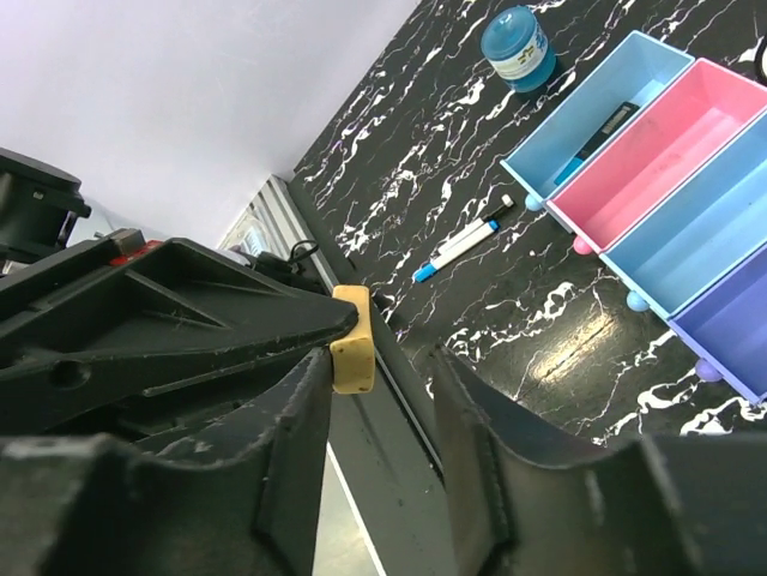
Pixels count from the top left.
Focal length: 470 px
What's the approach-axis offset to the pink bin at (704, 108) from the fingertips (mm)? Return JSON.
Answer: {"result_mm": 323}
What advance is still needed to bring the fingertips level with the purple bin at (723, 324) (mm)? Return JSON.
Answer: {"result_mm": 146}
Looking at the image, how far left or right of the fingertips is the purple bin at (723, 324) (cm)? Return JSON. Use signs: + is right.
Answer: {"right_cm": 28.0}
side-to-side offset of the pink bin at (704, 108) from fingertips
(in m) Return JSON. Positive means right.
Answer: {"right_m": 0.294}
